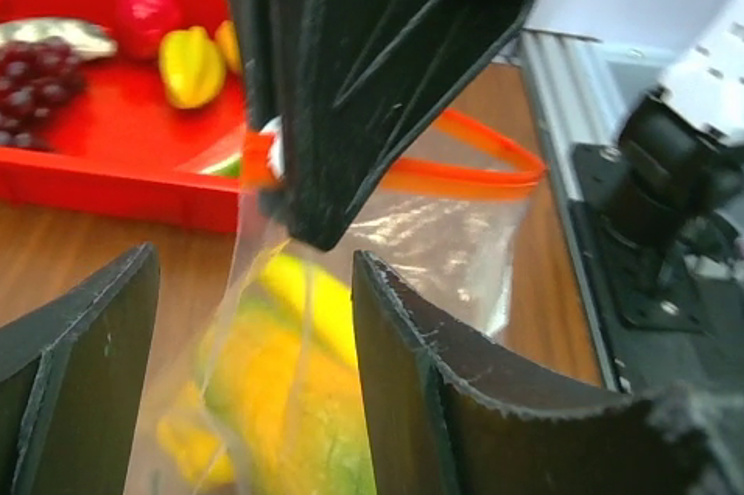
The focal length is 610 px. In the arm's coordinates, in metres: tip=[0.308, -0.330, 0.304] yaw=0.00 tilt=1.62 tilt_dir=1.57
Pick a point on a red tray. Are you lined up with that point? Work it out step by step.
Red tray: pixel (14, 173)
Going straight down, the gripper lands: below the image
Error right in the image ≈ -0.195 m
Error up in the image ≈ 0.236 m
Image right, in the arm's axes = (cos(yaw), sin(yaw)) = (cos(0.00), sin(0.00)) = (1.000, 0.000)
Image up, in the arm's axes = (-sin(yaw), cos(yaw)) = (0.000, 1.000)
Move = error right × image right + error up × image up = -0.195 × (1.000, 0.000) + 0.236 × (0.000, 1.000) = (-0.195, 0.236) m
New position = tip + move = (0.308, -0.330) + (-0.195, 0.236) = (0.113, -0.094) m
Length of the move = √((-0.195)² + 0.236²) = 0.306 m
Lined up (within 0.02 m)? 0.306 ≥ 0.02, so no
